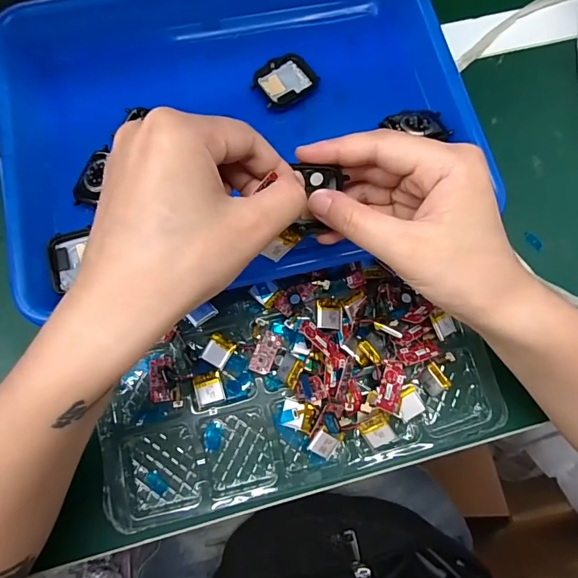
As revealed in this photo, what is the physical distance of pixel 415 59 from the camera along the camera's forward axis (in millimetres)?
322

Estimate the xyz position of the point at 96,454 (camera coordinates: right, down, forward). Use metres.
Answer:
(-0.120, 0.103, 0.261)

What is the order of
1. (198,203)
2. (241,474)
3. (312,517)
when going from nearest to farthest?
(198,203) → (241,474) → (312,517)

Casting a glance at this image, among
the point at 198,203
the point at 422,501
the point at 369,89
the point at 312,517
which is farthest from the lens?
the point at 422,501

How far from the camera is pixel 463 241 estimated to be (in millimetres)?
196

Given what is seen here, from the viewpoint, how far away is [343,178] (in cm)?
22.2

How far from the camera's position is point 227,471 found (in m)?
0.273

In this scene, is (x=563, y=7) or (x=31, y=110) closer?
(x=31, y=110)

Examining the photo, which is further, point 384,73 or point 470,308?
point 384,73

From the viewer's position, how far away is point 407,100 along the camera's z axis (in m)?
0.318

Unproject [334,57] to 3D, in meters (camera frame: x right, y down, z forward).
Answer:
(0.037, -0.187, 0.336)

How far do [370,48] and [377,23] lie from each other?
0.033m

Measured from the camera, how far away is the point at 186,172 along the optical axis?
0.510ft

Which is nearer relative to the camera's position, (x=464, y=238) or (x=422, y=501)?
(x=464, y=238)

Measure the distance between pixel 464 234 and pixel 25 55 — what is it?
32.5 cm

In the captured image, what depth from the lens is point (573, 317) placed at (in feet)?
0.710

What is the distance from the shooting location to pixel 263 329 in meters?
0.287

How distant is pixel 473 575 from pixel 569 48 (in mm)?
459

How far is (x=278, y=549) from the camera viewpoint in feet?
1.080

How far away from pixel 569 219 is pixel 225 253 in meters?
0.297

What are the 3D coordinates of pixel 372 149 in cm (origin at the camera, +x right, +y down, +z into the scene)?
(4.1, -6.8, 20.3)

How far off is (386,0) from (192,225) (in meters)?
0.309

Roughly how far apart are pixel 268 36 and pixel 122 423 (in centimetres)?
32.9
